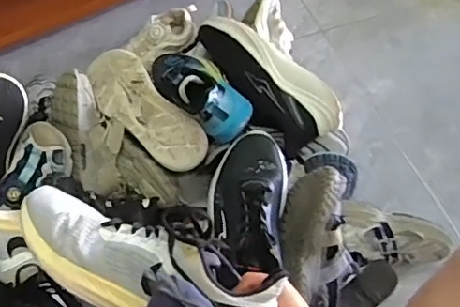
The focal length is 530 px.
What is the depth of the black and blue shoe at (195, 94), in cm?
91.5
